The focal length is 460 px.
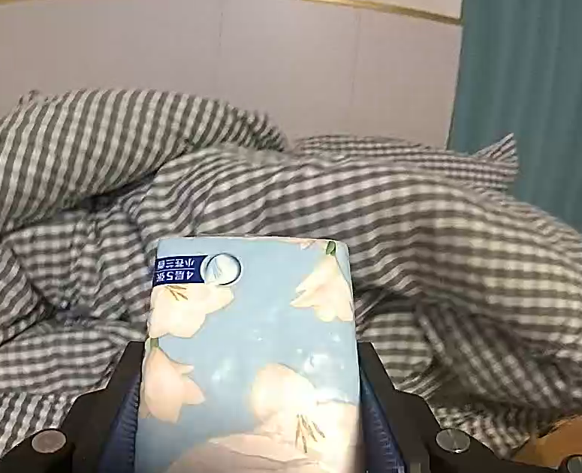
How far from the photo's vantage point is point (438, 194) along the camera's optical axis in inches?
18.68

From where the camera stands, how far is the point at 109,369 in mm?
553

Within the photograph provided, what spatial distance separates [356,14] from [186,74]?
52.6 cm

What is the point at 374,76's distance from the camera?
51.82 inches

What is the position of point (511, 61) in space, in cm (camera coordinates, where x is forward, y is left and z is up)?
(138.0, -76.3, 59.1)

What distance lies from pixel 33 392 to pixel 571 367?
26.18 inches

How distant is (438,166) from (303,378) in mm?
944

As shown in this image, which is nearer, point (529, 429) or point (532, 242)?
point (532, 242)

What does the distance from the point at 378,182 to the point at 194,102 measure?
28.6 centimetres

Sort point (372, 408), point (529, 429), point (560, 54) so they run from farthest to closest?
point (560, 54) > point (529, 429) > point (372, 408)

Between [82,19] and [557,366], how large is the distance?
137.9 cm

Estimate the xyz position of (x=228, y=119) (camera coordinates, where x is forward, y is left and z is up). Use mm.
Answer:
(643, 87, 168)

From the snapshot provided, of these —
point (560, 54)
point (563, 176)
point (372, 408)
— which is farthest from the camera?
point (563, 176)

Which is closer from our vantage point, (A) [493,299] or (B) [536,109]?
(A) [493,299]

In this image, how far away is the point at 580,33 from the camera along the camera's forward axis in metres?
1.357

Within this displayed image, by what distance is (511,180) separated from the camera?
1.020m

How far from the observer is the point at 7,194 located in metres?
0.447

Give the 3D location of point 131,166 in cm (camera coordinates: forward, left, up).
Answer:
(55.4, 19.9, 8.9)

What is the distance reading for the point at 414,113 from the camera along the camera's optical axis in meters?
1.372

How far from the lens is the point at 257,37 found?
123.8 cm

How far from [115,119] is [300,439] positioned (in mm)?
528

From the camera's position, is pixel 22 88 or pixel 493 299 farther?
pixel 22 88

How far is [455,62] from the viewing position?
1316mm
